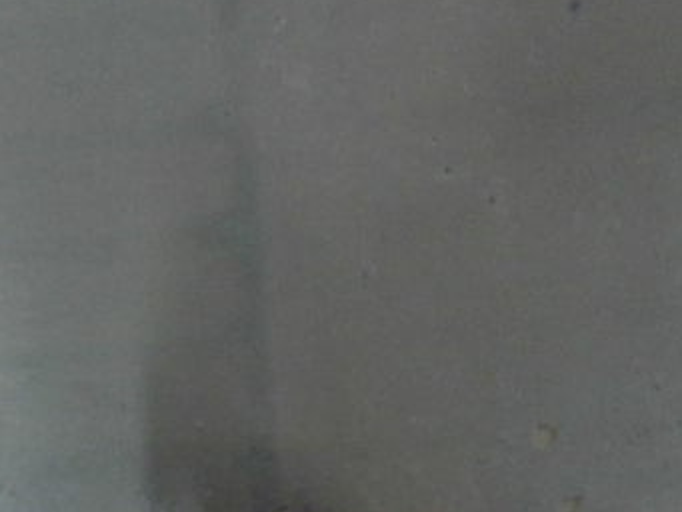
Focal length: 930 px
<question>How far away from the viewer does the point at (x=623, y=57) sit? Round it. Say it as you would aloud.</question>
<answer>Seventeen centimetres</answer>
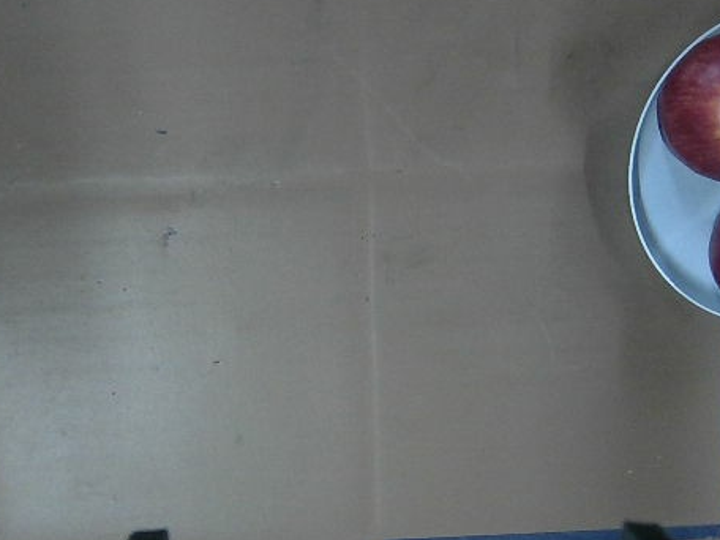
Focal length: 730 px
<question>How far away from the viewer does the point at (x=697, y=529) sit? Round it. Say it as you would aloud.</question>
<answer>Forty-eight centimetres</answer>
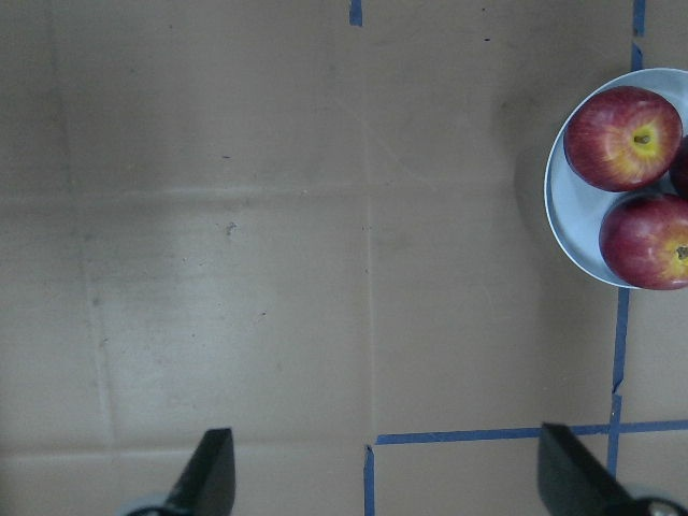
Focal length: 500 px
<question>How far away from the viewer does the point at (x=141, y=90) sit? Round it. Say it as you would aloud.</question>
<answer>Forty-one centimetres</answer>
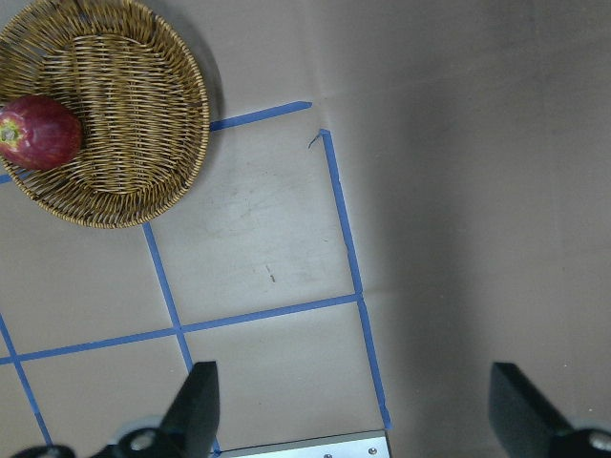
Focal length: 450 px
<question>How far away from the viewer does the point at (x=56, y=331) sit? Round it. Say it as you would aloud.</question>
<answer>Fifty-nine centimetres</answer>
